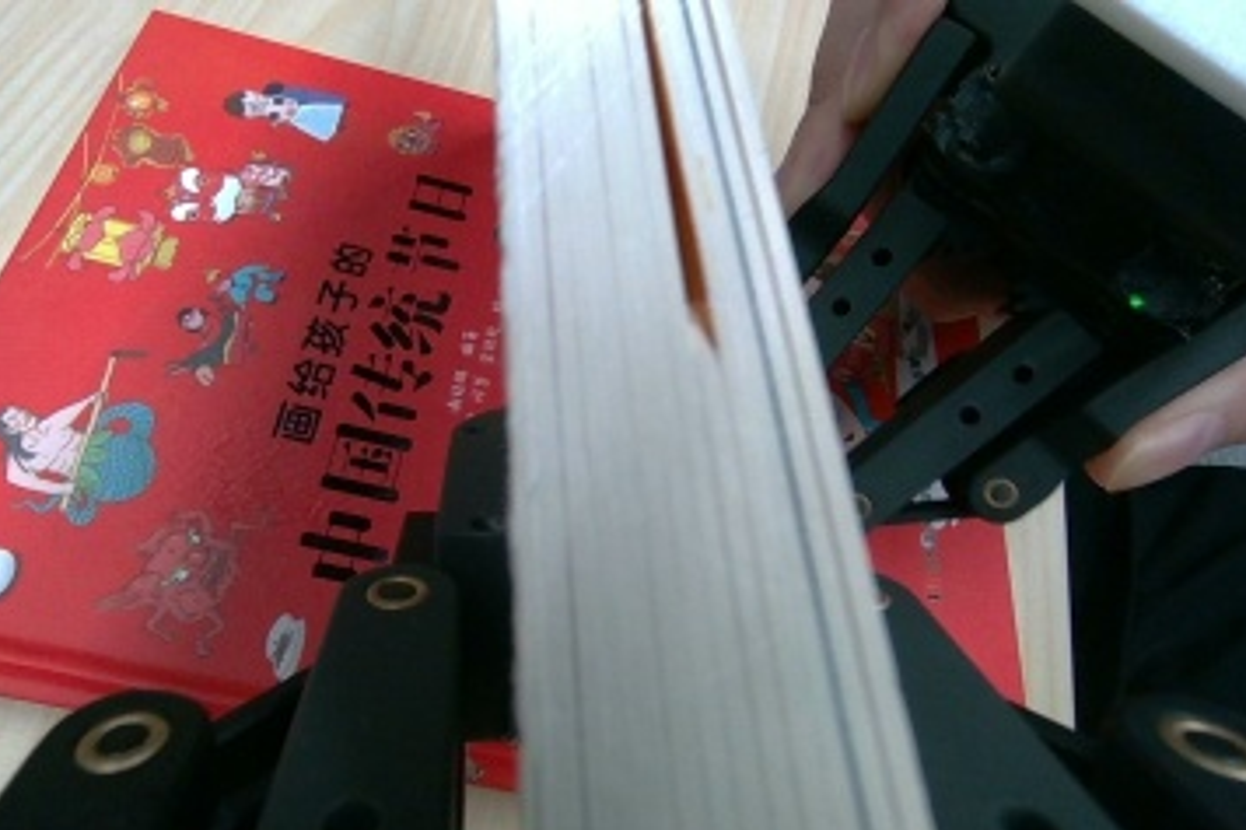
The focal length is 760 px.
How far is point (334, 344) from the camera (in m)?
0.176
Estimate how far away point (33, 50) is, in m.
0.210
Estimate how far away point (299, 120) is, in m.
0.202
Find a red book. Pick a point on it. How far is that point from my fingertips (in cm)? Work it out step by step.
Where the fingertips would meet: pixel (579, 471), depth ≈ 11.4 cm
Red book: pixel (173, 351), depth ≈ 16.8 cm
Forward = object depth - fingertip depth = 16.8 - 11.4 = 5.4 cm
Right of the fingertips ≈ -8.5 cm
Down from the fingertips ≈ -2.3 cm
Distance = √(forward² + right² + down²) = √(5.4² + (-8.5)² + (-2.3)²) = 10.3 cm
